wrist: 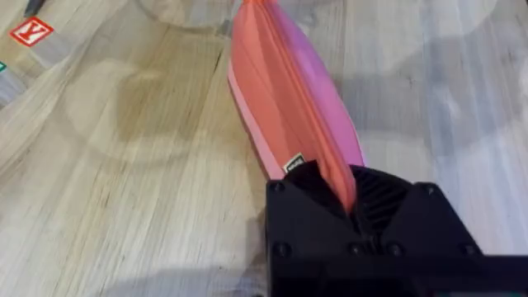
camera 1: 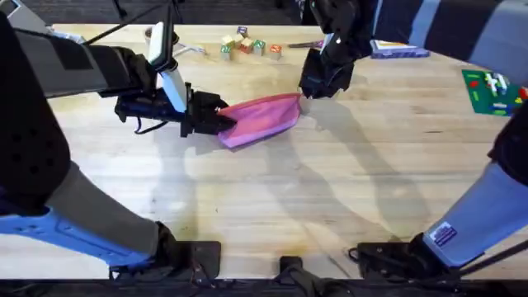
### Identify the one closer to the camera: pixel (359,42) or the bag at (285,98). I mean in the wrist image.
bag at (285,98)

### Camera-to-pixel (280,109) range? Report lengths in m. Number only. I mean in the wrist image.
0.208

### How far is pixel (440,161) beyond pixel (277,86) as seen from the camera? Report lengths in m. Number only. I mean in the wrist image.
0.080

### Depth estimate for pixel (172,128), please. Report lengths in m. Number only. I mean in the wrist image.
0.284

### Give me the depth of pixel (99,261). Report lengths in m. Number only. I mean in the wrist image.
0.229

